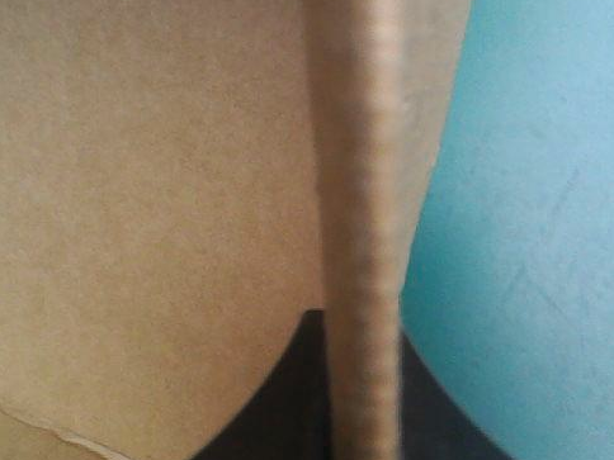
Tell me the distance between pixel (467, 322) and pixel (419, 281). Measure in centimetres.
2.9
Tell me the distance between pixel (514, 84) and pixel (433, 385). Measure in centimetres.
24.8
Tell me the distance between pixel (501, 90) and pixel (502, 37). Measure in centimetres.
2.9
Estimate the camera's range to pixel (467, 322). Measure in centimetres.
29.1
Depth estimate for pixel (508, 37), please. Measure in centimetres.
30.9
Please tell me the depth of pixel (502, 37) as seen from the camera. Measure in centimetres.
30.9
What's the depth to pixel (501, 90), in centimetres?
30.5
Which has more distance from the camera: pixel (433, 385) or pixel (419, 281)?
pixel (419, 281)
